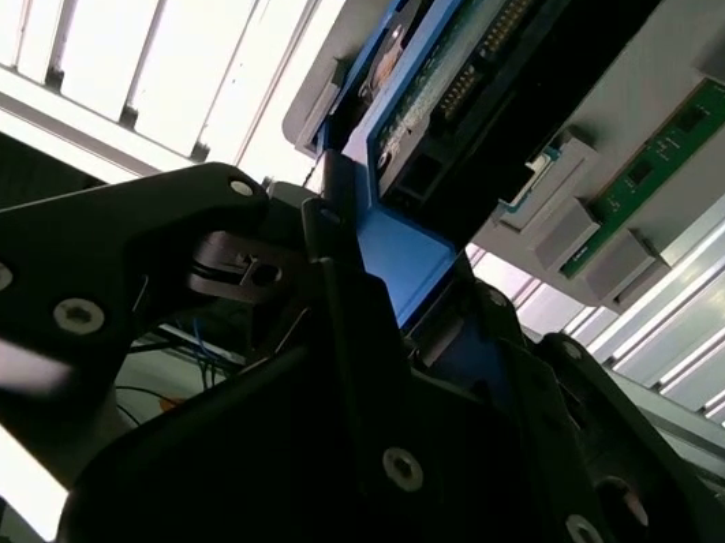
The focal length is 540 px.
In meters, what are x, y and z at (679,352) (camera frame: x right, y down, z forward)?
(0.193, 0.049, 0.341)

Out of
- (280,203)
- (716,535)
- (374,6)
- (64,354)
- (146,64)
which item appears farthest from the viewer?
(146,64)

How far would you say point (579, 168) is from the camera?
0.258 m

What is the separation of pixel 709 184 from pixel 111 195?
0.283 m

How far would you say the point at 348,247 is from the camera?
10.7 cm

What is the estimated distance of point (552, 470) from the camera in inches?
3.01

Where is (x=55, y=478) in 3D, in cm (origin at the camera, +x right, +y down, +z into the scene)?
(-3.5, 2.4, 6.0)

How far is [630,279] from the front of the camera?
27.9cm

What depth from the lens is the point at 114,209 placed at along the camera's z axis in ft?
0.284

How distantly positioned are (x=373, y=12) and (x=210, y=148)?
0.107 meters

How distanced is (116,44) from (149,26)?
0.020m

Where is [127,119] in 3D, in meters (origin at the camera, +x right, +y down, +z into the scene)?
(-0.122, -0.079, 0.270)

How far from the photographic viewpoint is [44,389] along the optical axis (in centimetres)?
6.5

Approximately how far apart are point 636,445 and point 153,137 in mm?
255

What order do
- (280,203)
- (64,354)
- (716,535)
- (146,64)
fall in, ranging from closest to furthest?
(64,354)
(716,535)
(280,203)
(146,64)

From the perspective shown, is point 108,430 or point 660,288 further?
point 660,288

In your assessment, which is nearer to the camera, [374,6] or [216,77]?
[374,6]

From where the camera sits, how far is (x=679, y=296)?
12.51 inches

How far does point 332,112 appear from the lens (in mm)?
235

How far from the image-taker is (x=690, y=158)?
242mm

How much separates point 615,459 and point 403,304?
54 mm

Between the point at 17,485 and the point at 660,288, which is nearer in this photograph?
the point at 17,485

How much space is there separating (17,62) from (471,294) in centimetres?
26.1
